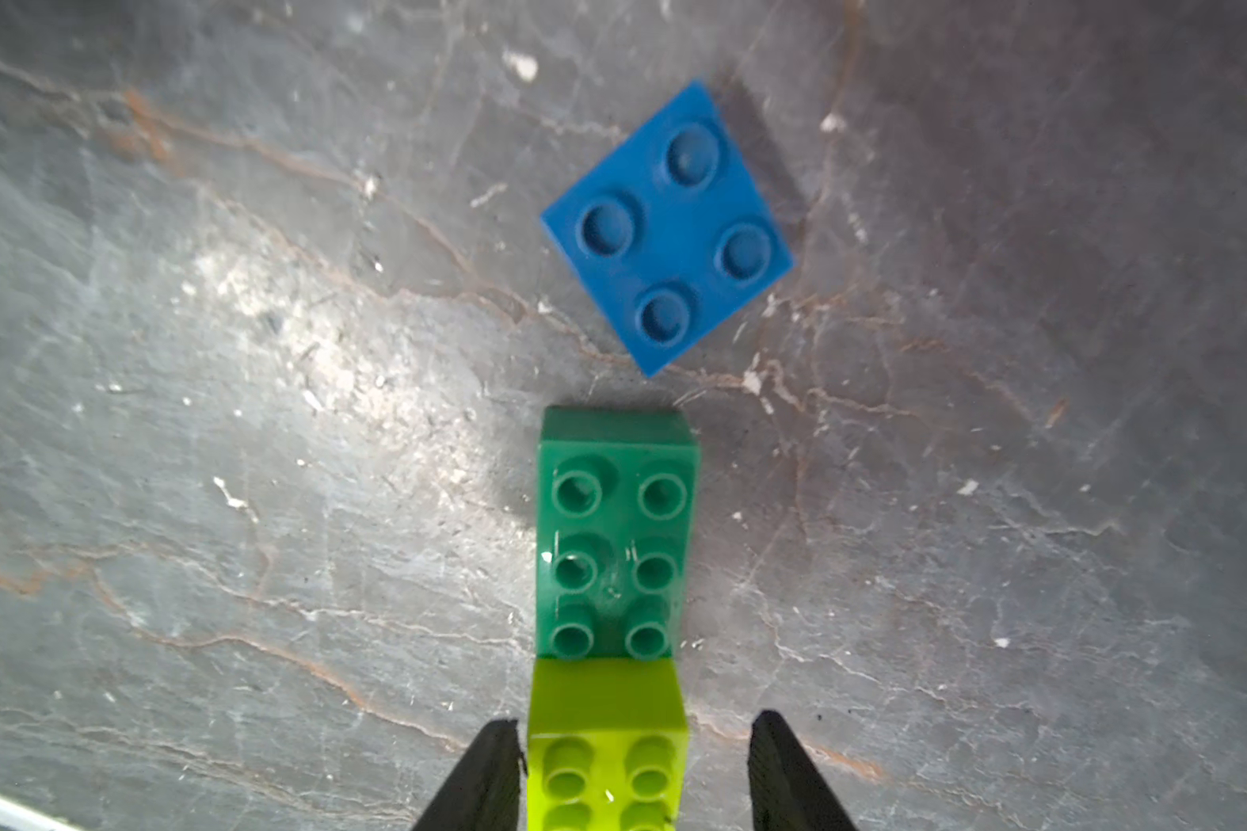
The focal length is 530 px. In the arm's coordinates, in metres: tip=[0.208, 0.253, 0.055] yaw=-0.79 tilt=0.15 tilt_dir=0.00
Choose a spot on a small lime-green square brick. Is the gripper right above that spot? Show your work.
Small lime-green square brick: pixel (606, 704)
Going straight down, the gripper lands at: (628, 733)
Gap right in the image ~ -0.004 m
Gap up in the image ~ 0.002 m
Image right, in the arm's axes = (cos(yaw), sin(yaw)) = (cos(-0.79), sin(-0.79)) = (0.704, -0.710)
Image up, in the arm's axes = (-sin(yaw), cos(yaw)) = (0.710, 0.704)
Move = gap right * image right + gap up * image up = -0.004 * (0.704, -0.710) + 0.002 * (0.710, 0.704) = (-0.001, 0.004) m
Goal = tip + move = (0.208, 0.253) + (-0.001, 0.004) = (0.207, 0.257) m
Distance to move = sqrt((-0.001)**2 + 0.004**2) = 0.004 m
Lined up (within 0.02 m)? 0.004 < 0.02, so yes
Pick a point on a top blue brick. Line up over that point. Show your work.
Top blue brick: pixel (665, 232)
Going straight down, the gripper lands at: (628, 733)
Gap right in the image ~ 0.007 m
Gap up in the image ~ 0.083 m
Image right, in the arm's axes = (cos(yaw), sin(yaw)) = (cos(-0.79), sin(-0.79)) = (0.704, -0.710)
Image up, in the arm's axes = (-sin(yaw), cos(yaw)) = (0.710, 0.704)
Move = gap right * image right + gap up * image up = 0.007 * (0.704, -0.710) + 0.083 * (0.710, 0.704) = (0.064, 0.053) m
Goal = tip + move = (0.208, 0.253) + (0.064, 0.053) = (0.272, 0.306) m
Distance to move = sqrt(0.064**2 + 0.053**2) = 0.083 m
Lined up to begin with (within 0.02 m)? 0.083 >= 0.02, so no
